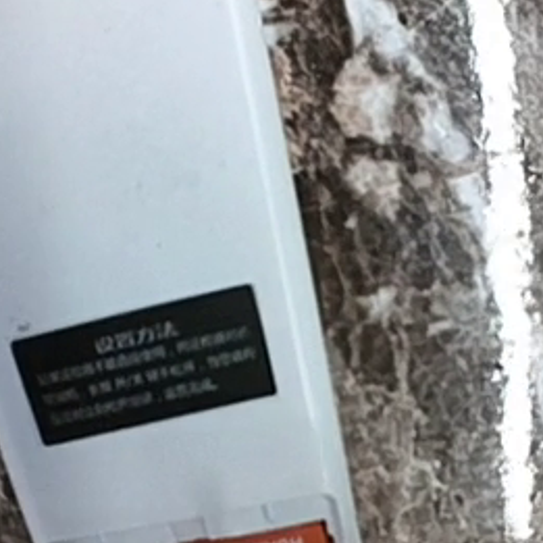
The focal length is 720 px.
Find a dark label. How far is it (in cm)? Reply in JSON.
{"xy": [192, 354], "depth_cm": 10.1}
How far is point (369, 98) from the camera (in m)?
0.110
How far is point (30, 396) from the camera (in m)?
0.101
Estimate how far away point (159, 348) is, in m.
0.101
